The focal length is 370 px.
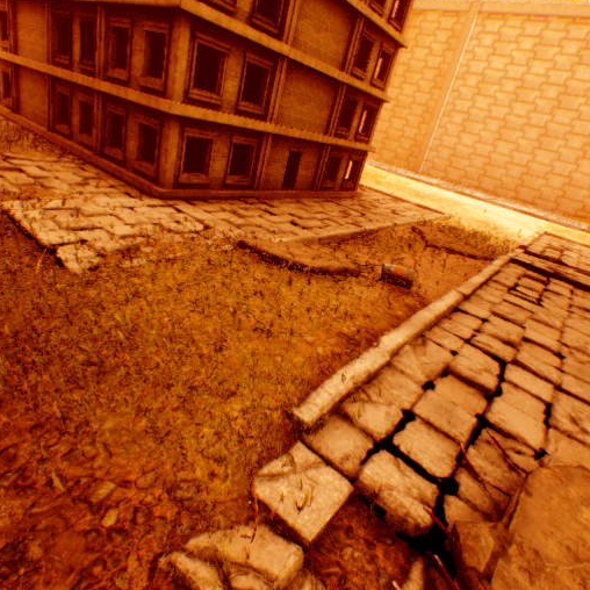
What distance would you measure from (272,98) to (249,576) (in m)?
16.7

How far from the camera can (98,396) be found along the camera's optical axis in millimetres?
5020

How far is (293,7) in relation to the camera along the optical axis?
14.4 metres

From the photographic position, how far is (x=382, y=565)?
3701mm

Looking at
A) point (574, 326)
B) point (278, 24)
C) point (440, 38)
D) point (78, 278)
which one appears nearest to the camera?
point (78, 278)

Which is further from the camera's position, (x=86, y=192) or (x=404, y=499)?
(x=86, y=192)

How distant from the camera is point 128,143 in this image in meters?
14.9

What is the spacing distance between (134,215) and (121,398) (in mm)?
8013

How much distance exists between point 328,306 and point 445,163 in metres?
43.9

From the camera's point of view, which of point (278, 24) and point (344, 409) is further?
point (278, 24)

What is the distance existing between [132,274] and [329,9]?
1598 cm

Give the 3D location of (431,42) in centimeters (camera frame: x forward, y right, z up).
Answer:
(4203, 1602, 2977)

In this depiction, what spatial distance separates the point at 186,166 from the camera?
1895 centimetres

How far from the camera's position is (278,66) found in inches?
600

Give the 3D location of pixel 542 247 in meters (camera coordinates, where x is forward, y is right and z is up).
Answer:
(21.45, 14.32, 2.78)

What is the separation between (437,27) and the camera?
135ft

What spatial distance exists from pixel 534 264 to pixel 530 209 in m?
23.5

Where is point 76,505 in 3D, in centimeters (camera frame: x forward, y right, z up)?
(380, -217, -207)

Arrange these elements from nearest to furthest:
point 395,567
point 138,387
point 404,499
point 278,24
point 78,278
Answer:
1. point 395,567
2. point 404,499
3. point 138,387
4. point 78,278
5. point 278,24

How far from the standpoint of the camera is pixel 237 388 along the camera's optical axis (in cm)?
494

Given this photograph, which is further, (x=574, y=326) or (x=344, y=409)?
(x=574, y=326)

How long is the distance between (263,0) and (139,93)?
7104 millimetres

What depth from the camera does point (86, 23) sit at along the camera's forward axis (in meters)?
15.0
